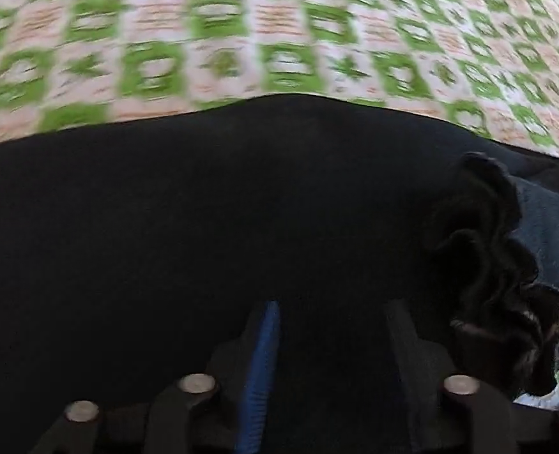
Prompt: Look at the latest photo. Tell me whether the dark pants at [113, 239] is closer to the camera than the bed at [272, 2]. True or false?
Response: True

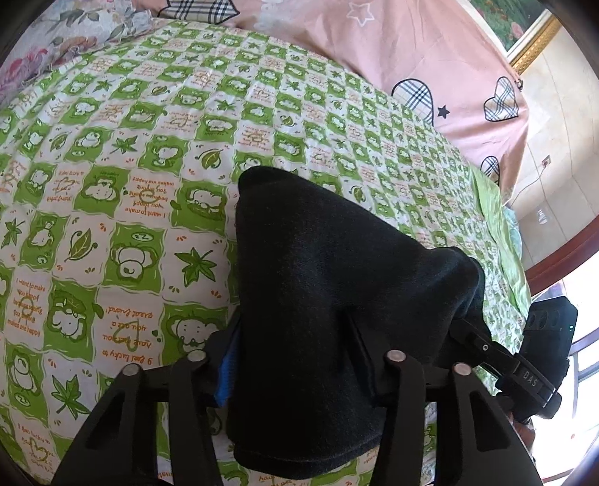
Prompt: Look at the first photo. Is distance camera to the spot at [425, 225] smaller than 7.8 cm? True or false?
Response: False

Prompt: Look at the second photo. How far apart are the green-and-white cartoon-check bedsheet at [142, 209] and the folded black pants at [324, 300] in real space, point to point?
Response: distance from the green-and-white cartoon-check bedsheet at [142, 209] to the folded black pants at [324, 300] is roughly 13.2 cm

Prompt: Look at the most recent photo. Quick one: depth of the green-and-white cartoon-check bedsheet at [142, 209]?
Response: From where the picture was taken, the green-and-white cartoon-check bedsheet at [142, 209] is about 13.3 cm away.

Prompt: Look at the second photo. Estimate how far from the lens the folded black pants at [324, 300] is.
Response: The picture puts the folded black pants at [324, 300] at a depth of 10.5 cm.

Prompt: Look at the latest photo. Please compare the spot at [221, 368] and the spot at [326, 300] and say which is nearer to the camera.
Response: For the spot at [221, 368] versus the spot at [326, 300], closer to the camera is the spot at [221, 368].

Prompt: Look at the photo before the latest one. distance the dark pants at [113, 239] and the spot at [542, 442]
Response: Measured in 3D, the distance from the dark pants at [113, 239] to the spot at [542, 442] is 13.6 cm.

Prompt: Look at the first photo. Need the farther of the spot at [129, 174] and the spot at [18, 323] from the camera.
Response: From the camera's viewpoint, the farther of the spot at [129, 174] and the spot at [18, 323] is the spot at [129, 174].

